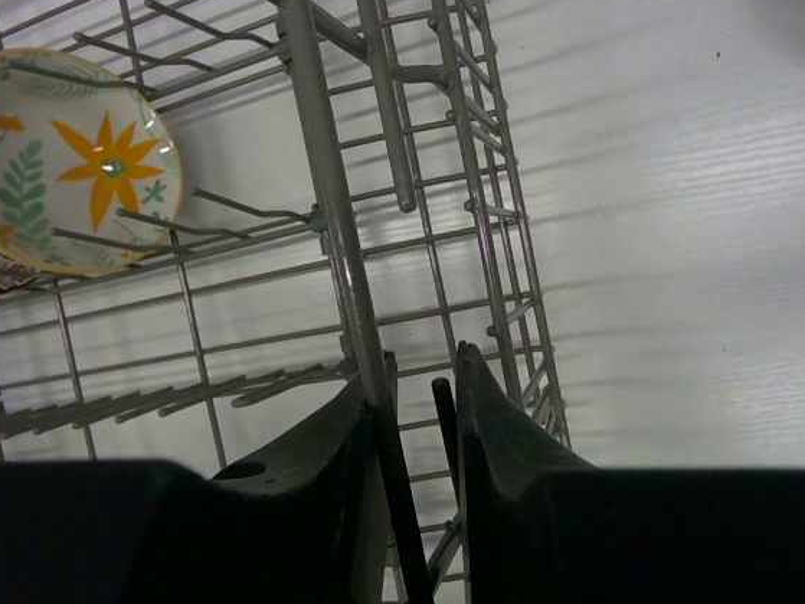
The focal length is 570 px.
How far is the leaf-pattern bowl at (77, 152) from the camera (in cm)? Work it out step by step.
Physical size ~ 12.4 cm
Opposite edges: (82, 59), (82, 273)
Size in pixels = 273 - 59 = 214 px
Distance = focal length * physical size / size in pixels = 570 * 12.4 / 214 = 33.0 cm
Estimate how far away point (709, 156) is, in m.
0.30
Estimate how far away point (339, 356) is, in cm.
35.0
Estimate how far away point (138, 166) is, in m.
0.35
